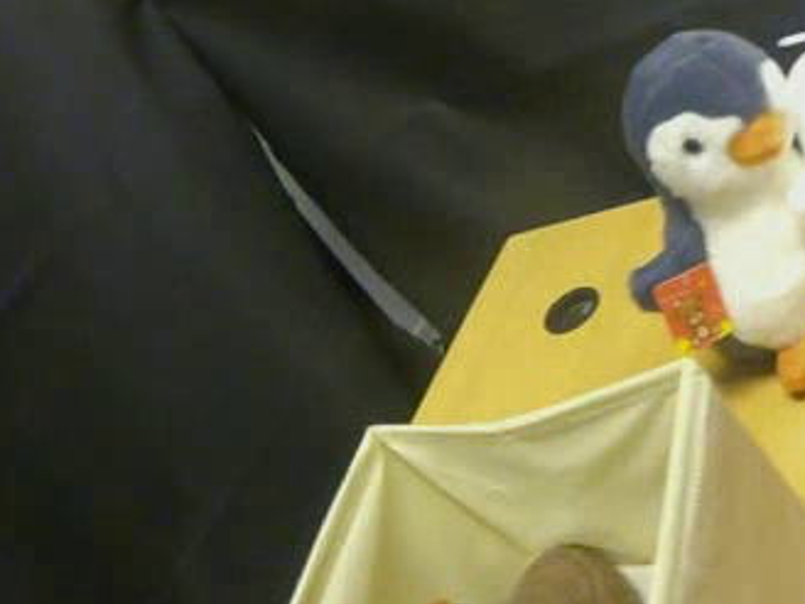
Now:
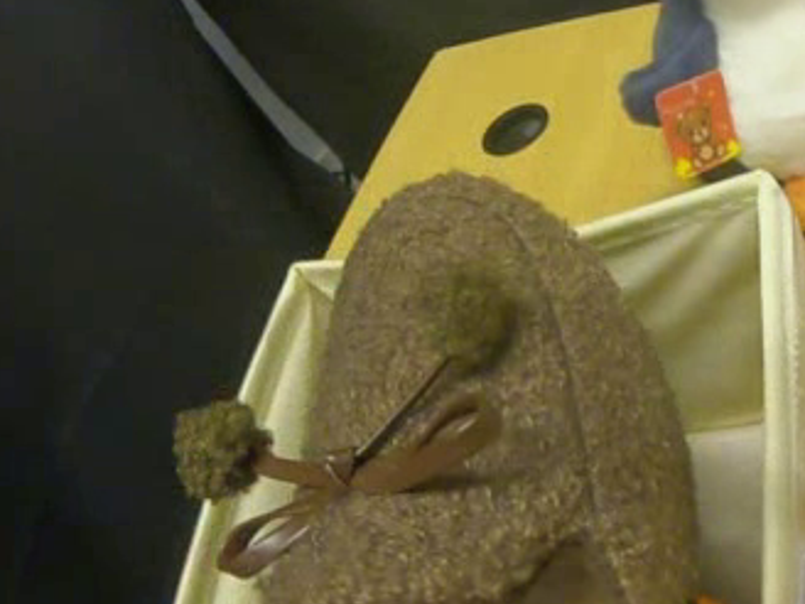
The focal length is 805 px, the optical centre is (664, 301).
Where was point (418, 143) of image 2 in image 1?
[492, 323]
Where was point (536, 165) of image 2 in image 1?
[587, 341]
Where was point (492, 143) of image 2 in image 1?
[552, 323]
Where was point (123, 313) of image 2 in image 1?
[235, 458]
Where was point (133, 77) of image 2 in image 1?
[241, 250]
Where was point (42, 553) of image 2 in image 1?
out of view
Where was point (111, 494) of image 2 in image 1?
out of view
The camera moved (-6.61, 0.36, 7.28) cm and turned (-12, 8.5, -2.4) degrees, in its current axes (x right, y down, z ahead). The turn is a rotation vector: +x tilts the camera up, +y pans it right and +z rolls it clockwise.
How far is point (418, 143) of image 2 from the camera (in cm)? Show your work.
Same point in image 1: (492, 323)
Lens distortion: too large to triangulate
Estimated depth ≈ 64.4 cm
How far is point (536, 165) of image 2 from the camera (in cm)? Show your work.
Same point in image 1: (587, 341)
Lens distortion: too large to triangulate
Estimated depth ≈ 55.9 cm
